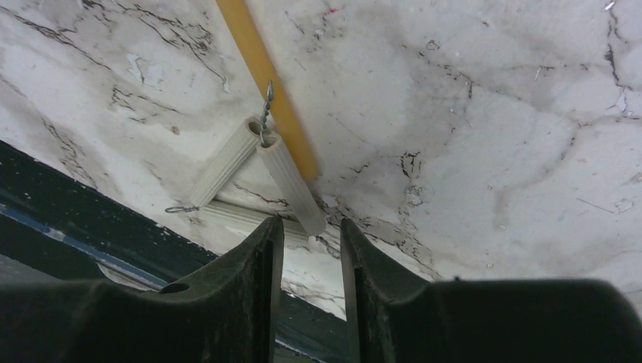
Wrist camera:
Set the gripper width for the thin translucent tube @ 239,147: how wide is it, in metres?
0.011 metres wide.

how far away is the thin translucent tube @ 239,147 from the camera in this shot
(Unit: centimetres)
The camera is 13.7 centimetres from the thin translucent tube @ 239,147.

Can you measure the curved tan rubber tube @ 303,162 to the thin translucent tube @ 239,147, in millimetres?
The distance is about 28 millimetres.

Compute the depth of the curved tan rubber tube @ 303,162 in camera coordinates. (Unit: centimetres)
The curved tan rubber tube @ 303,162 sits about 13.7 centimetres away.

